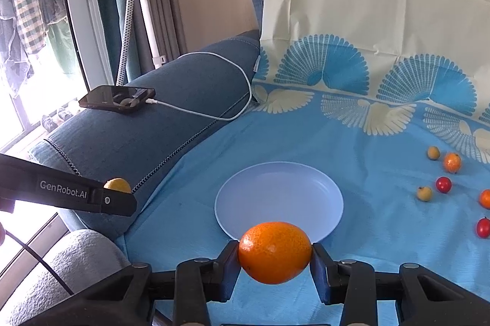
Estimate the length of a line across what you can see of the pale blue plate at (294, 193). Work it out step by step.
True size: about 19.6 cm
Opposite edges: (216, 198), (343, 203)
Size in pixels = sqrt((343 - 216)^2 + (203 - 198)^2) = 127 px
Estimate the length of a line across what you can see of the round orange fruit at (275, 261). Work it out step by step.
True size: about 2.9 cm
Opposite edges: (275, 222), (275, 283)
Size in pixels = 283 - 222 = 61 px
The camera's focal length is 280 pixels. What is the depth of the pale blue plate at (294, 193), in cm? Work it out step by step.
Distance = focal length * true size / size in pixels = 280 * 19.6 / 127 = 43.2 cm
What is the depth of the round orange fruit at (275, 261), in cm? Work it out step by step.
Distance = focal length * true size / size in pixels = 280 * 2.9 / 61 = 13.3 cm
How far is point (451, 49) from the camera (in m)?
0.552
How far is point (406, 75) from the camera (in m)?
0.631
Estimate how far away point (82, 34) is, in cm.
84.8
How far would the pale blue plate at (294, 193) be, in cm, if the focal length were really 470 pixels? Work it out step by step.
Distance = focal length * true size / size in pixels = 470 * 19.6 / 127 = 72.5 cm
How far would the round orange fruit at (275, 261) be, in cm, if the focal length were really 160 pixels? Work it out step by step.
Distance = focal length * true size / size in pixels = 160 * 2.9 / 61 = 7.6 cm
